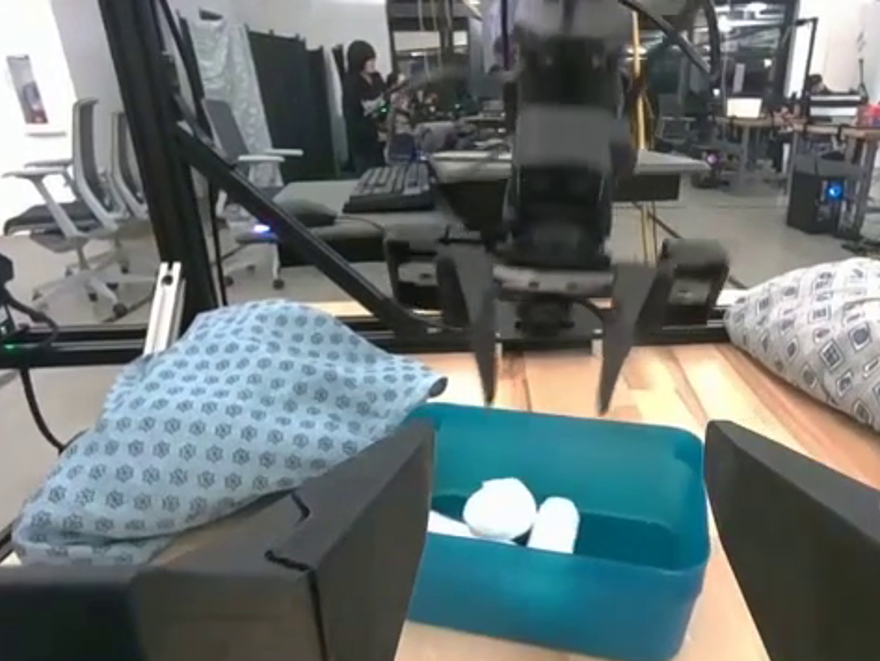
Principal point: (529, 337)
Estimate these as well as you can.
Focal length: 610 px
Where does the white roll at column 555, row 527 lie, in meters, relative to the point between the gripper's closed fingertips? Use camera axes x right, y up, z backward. (0.007, -0.088, -0.232)
